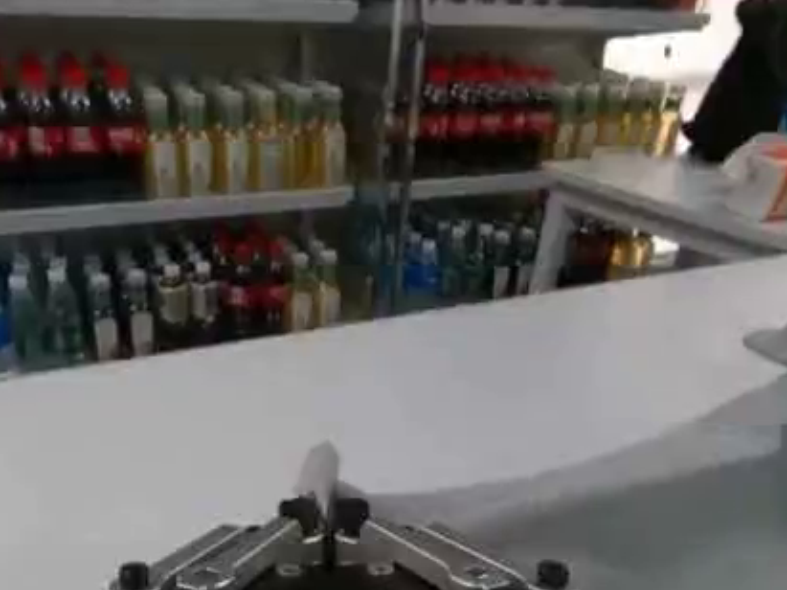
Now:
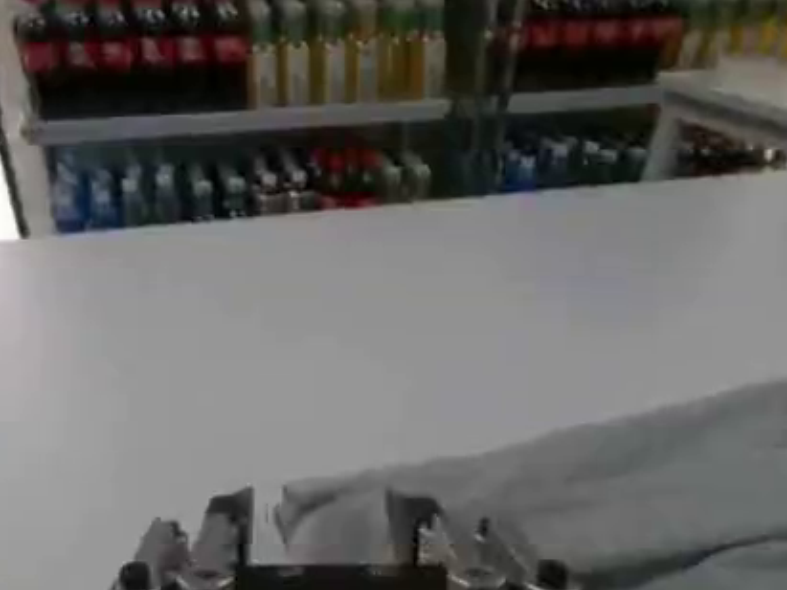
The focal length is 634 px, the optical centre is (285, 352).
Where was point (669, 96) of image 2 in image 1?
[556, 185]
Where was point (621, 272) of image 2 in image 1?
[593, 406]
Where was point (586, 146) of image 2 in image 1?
[481, 228]
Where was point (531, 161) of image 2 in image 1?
[432, 244]
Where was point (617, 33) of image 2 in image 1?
[500, 125]
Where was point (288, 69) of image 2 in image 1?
[189, 159]
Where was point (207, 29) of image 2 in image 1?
[100, 118]
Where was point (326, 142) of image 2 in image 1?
[229, 228]
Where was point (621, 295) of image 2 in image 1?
[604, 439]
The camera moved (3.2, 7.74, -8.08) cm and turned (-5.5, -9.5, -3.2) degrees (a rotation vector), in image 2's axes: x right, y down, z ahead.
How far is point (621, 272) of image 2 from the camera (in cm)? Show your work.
Match in image 1: (593, 406)
Lens distortion: small
Without the rotation = (593, 406) rotated by (5.5, 9.5, 3.2) degrees = (731, 369)
Shift in x = 731 - 621 = 110 px
Pixels from centre = 731 - 285 = 446 px
Depth = (focal length × move right - pixels from centre × move ahead) / shift = (634 × 3.2 - 446 × (-8.08)) / 110 = (2028.8 - (-3603.68)) / 110 = 5632.48 / 110 = 51.2 cm
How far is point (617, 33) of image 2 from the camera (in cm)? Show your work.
Match in image 1: (500, 125)
Lens distortion: small
Without the rotation = (500, 125) rotated by (5.5, 9.5, 3.2) degrees = (654, 50)
Shift in x = 654 - 617 = 37 px
Pixels from centre = 654 - 285 = 369 px
Depth = (focal length × move right - pixels from centre × move ahead) / shift = (634 × 3.2 - 369 × (-8.08)) / 37 = (2028.8 - (-2981.52)) / 37 = 5010.32 / 37 = 135.4 cm
